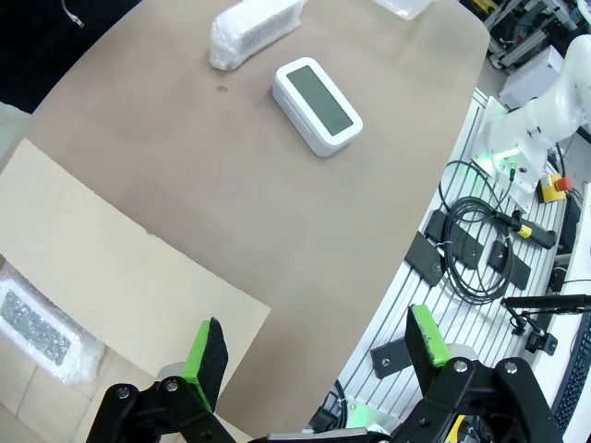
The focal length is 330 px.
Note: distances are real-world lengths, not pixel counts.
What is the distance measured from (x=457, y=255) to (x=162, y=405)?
0.61 metres

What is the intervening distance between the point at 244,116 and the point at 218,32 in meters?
0.11

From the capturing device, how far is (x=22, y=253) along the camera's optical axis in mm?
248

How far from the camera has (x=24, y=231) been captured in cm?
24.8

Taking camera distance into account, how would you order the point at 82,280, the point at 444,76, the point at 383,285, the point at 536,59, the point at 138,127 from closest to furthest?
the point at 82,280
the point at 138,127
the point at 383,285
the point at 444,76
the point at 536,59

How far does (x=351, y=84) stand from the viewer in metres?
0.45

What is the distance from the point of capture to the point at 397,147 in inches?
17.90

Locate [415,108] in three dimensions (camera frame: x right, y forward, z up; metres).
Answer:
(0.179, 0.475, 0.199)

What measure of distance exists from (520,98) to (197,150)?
6.005ft

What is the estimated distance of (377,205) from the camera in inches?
17.04

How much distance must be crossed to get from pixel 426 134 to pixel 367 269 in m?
0.23

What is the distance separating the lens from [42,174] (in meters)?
0.26

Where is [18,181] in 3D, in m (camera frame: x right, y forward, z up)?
(-0.291, 0.251, 0.056)

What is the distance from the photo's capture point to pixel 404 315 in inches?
21.92

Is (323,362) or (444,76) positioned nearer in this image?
(323,362)

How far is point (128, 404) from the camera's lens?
84mm

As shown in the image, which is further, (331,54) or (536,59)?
(536,59)

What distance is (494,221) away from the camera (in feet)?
2.08

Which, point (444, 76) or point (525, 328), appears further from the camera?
point (525, 328)

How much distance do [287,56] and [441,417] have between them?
46.9 centimetres

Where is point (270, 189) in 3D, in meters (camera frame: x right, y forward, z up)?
(-0.037, 0.396, 0.055)

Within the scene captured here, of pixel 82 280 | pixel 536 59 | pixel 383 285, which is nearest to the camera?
pixel 82 280
